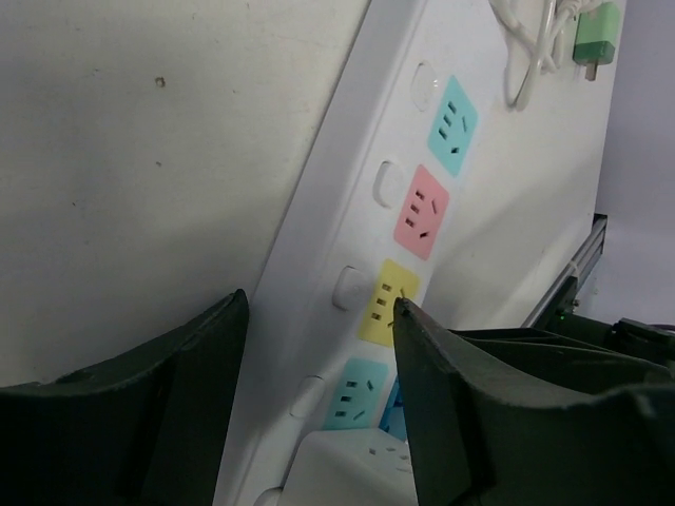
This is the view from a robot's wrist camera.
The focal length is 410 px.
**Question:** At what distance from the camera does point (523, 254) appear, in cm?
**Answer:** 39.6

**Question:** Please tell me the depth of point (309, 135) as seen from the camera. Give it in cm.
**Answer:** 16.2

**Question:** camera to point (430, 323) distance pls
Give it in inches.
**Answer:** 4.5

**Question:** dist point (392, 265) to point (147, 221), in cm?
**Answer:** 9.2

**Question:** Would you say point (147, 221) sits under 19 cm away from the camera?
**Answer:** yes

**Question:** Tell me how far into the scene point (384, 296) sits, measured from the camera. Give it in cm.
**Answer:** 16.8

